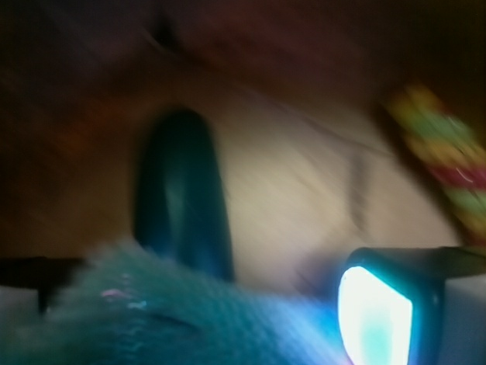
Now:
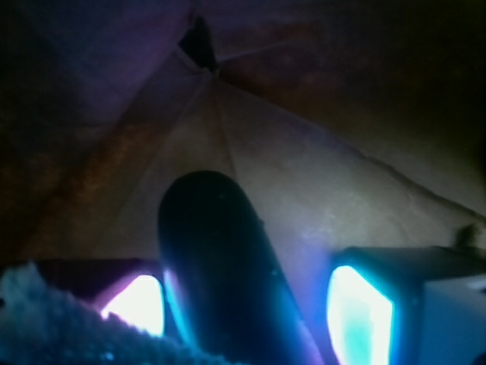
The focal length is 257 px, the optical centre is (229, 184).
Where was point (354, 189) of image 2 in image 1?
[282, 137]
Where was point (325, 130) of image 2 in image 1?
[259, 94]
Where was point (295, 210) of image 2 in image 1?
[238, 154]
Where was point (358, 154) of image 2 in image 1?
[284, 111]
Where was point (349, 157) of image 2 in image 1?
[278, 114]
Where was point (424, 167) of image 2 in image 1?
[331, 120]
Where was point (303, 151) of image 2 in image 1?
[243, 110]
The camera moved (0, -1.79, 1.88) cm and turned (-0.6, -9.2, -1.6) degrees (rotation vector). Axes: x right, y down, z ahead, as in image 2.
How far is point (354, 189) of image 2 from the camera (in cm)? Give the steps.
In image 1: (282, 137)
Lens distortion: small
With the camera's turn undone = (282, 137) rotated by (0.6, 9.2, 1.6) degrees = (328, 134)
Disparity in y = 134 - 189 = -55 px
Pixels from centre = 134 - 184 = -50 px
Depth = (focal length * move down - pixels from centre * move ahead) / disparity = (257 * (-1.79) - (-50) * 1.88) / (-55) = (-460.03 - (-94)) / (-55) = -366.03 / (-55) = 6.7 cm
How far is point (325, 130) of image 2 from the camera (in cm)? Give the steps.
In image 1: (259, 94)
Lens distortion: small
With the camera's turn undone = (259, 94) rotated by (0.6, 9.2, 1.6) degrees = (305, 89)
Disparity in y = 89 - 130 = -41 px
Pixels from centre = 89 - 184 = -95 px
Depth = (focal length * move down - pixels from centre * move ahead) / disparity = (257 * (-1.79) - (-95) * 1.88) / (-41) = (-460.03 - (-178.6)) / (-41) = -281.43 / (-41) = 6.9 cm
